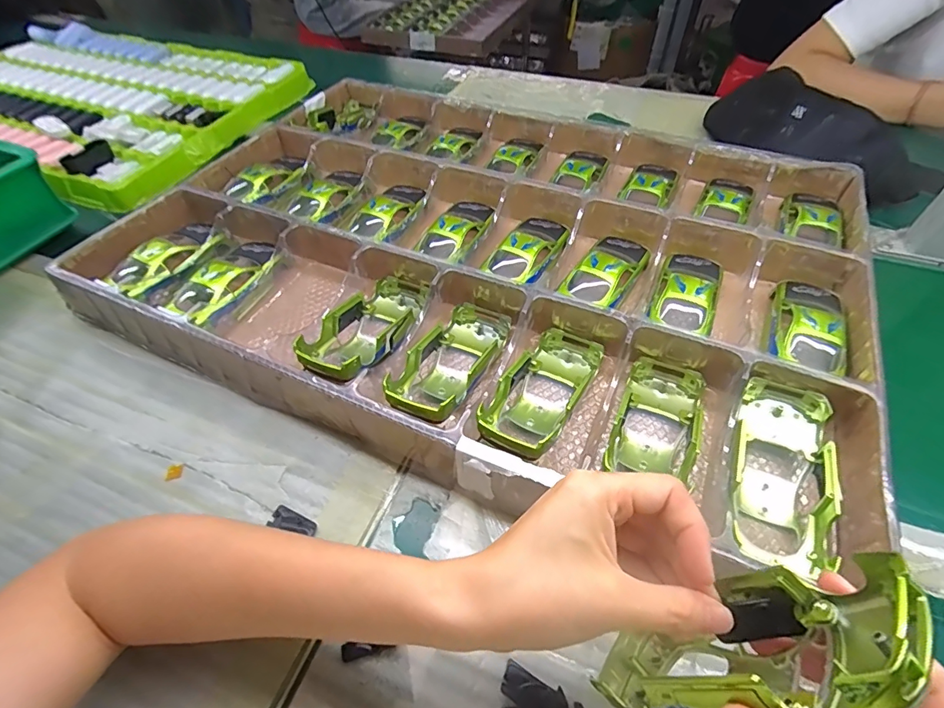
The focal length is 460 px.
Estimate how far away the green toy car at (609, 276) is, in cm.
41.7
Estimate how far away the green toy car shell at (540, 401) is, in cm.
34.0
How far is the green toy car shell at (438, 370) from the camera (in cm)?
36.0
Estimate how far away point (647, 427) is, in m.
0.321
